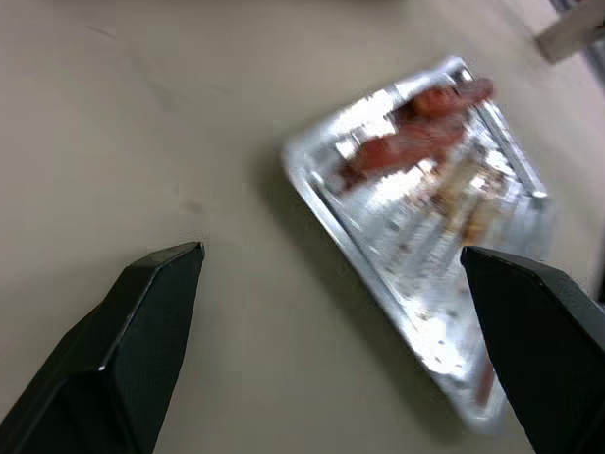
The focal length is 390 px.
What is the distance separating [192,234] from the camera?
11.9cm

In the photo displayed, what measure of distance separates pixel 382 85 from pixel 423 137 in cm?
5.2

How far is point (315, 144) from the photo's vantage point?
0.523 feet

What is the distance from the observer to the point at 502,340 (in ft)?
0.26

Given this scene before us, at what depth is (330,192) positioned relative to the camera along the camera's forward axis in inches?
6.39

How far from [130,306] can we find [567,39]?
1.651 feet

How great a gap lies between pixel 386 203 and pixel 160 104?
10.7cm

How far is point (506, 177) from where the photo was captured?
0.869 ft

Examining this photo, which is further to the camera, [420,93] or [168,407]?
[420,93]

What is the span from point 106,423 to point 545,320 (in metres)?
0.08

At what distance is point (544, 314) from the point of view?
0.07 metres

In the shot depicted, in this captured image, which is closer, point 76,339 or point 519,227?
point 76,339

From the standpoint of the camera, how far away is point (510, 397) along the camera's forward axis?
0.249 feet

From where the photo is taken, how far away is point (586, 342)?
5.9 centimetres

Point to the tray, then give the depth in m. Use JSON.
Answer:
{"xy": [422, 230], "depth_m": 0.194}

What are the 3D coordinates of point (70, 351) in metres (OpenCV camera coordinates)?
(-0.035, 0.019, 0.058)

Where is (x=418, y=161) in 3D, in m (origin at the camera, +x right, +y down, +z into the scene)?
(0.060, -0.034, 0.201)

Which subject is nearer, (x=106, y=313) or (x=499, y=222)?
(x=106, y=313)
